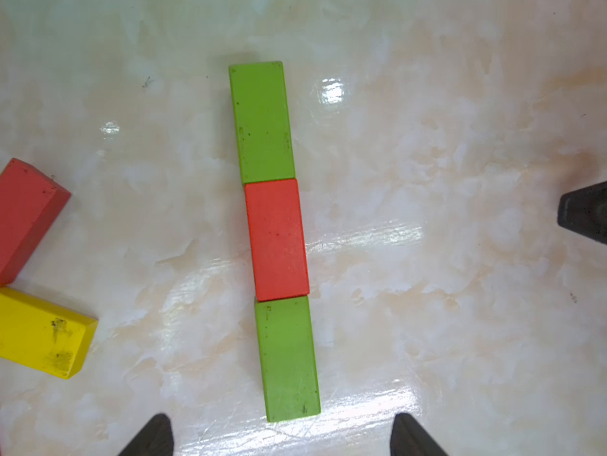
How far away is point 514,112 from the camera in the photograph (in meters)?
0.23

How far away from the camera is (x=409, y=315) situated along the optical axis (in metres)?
0.21

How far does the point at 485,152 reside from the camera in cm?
22.8

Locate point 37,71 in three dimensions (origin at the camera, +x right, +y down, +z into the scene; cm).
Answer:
(-16.0, -8.7, 18.9)

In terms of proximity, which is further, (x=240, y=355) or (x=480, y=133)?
(x=480, y=133)

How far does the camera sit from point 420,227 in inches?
8.56

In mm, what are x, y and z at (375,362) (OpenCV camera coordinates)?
(46, 81, 208)

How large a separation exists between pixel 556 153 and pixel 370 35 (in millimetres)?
148

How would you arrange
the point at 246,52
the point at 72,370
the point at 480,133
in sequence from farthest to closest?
the point at 480,133 > the point at 246,52 > the point at 72,370

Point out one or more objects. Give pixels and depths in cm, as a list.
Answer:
- green block (288, 359): 17.2 cm

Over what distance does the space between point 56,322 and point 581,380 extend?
1.093 ft

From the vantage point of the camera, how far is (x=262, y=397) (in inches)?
7.74

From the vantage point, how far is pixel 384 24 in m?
0.22

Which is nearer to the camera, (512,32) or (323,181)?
(323,181)

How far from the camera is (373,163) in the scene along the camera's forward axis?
21.5 cm

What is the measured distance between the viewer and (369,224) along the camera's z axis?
21.2 cm

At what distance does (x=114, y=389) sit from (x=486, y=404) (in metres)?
0.24

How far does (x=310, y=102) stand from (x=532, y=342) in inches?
8.23
